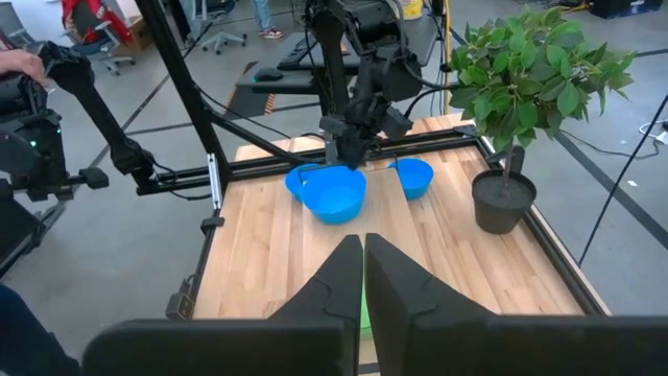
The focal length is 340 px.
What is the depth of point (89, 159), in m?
2.869
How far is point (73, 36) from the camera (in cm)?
411.8
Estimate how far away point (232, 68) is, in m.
3.837
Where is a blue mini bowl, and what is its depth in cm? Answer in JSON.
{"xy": [297, 173], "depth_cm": 92.0}
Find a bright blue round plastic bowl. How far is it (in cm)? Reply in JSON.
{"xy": [413, 170], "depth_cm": 85.5}
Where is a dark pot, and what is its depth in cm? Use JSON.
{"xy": [502, 203], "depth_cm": 67.2}
